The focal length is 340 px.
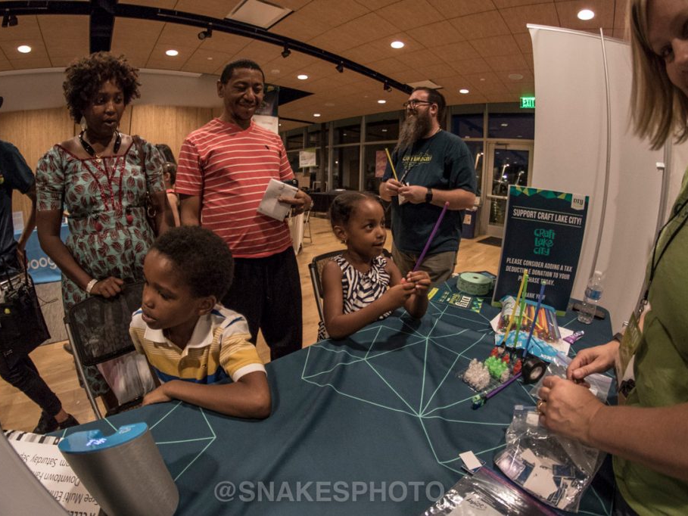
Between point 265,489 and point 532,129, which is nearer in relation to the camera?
point 265,489

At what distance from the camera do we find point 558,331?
1.30m

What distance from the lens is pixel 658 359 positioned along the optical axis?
22.3 inches

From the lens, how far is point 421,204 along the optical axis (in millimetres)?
2036

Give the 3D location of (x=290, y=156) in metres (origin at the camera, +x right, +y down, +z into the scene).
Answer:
(-2.40, -4.47, 14.94)

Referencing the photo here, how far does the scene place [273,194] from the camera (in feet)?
5.02

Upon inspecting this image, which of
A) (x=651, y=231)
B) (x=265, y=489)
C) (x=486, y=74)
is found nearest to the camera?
(x=265, y=489)

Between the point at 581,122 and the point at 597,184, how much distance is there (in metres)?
0.39

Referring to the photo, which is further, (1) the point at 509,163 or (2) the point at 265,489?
(1) the point at 509,163

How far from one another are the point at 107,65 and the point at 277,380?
1.33m

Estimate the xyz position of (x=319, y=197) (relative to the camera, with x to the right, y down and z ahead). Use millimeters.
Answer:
(-713, -1701, 9657)

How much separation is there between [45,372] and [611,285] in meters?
3.89

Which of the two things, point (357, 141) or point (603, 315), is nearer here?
point (603, 315)

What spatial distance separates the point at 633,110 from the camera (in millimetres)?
823

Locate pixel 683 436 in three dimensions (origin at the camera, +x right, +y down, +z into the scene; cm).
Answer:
(41, 22, 44)

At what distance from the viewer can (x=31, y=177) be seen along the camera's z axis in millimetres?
1435

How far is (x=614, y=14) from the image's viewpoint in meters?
3.25

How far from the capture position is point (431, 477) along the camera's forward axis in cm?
66

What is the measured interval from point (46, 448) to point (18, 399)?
6.61 ft

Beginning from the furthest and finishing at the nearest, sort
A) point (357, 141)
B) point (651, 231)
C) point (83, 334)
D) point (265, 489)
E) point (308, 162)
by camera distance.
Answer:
point (357, 141) → point (308, 162) → point (651, 231) → point (83, 334) → point (265, 489)

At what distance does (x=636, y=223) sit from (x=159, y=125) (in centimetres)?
519

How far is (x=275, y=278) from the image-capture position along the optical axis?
5.50 feet

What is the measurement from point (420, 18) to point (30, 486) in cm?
445
